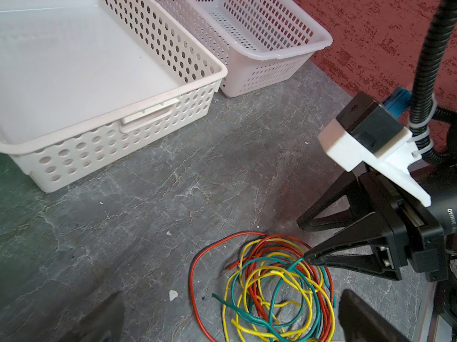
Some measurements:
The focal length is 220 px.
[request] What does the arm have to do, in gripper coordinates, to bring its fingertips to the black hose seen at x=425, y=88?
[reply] 109 mm to the right / 76 mm up / 68 mm forward
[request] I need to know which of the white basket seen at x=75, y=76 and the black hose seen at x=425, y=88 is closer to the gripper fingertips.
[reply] black hose
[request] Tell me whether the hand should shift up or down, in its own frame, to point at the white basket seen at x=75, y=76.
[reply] up
